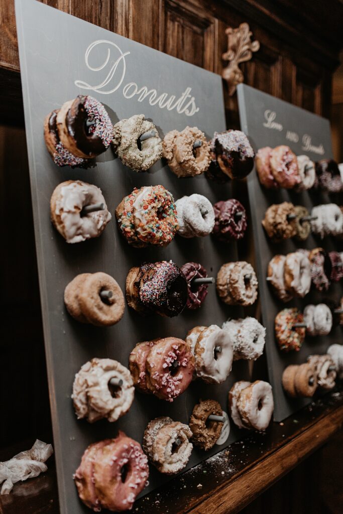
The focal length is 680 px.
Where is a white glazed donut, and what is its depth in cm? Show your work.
Location: (100, 390)
Endpoints: (87, 419), (118, 362)
Size in the image = sqrt((118 - 87)**2 + (419 - 362)**2) = 65 px
Actual size ~ 8.9 cm
Distance = focal length * actual size / size in the image = 680 * 8.9 / 65 = 93.1 cm
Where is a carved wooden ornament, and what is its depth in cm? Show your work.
Location: (237, 54)
Endpoints: (229, 94), (244, 23)
Size in the image = sqrt((244 - 229)**2 + (94 - 23)**2) = 73 px
Actual size ~ 14.4 cm
Distance = focal length * actual size / size in the image = 680 * 14.4 / 73 = 134.1 cm
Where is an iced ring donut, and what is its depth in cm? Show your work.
Location: (169, 368)
Endpoints: (163, 399), (175, 337)
Size in the image = sqrt((175 - 163)**2 + (399 - 337)**2) = 63 px
Actual size ~ 9.4 cm
Distance = focal length * actual size / size in the image = 680 * 9.4 / 63 = 101.5 cm
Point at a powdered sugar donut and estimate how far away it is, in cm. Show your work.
Location: (246, 338)
Endpoints: (237, 319), (256, 358)
Size in the image = sqrt((256 - 237)**2 + (358 - 319)**2) = 43 px
Actual size ~ 7.6 cm
Distance = focal length * actual size / size in the image = 680 * 7.6 / 43 = 120.2 cm
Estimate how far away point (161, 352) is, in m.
1.00
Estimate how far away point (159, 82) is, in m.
1.14
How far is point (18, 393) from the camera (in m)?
1.42
